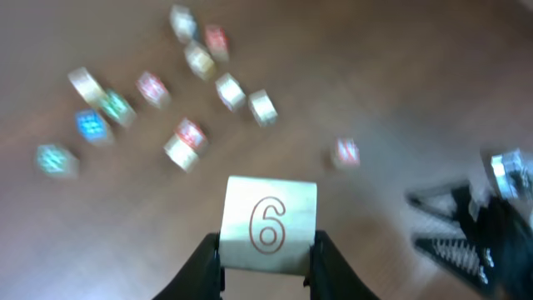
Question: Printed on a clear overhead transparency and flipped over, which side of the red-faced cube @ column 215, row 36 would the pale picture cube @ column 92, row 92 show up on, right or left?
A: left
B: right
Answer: B: right

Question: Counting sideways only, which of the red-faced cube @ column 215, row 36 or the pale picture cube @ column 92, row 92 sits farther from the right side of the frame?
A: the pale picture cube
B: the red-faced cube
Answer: A: the pale picture cube

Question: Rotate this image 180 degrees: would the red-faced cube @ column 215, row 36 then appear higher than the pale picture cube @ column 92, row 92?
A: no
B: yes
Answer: A: no

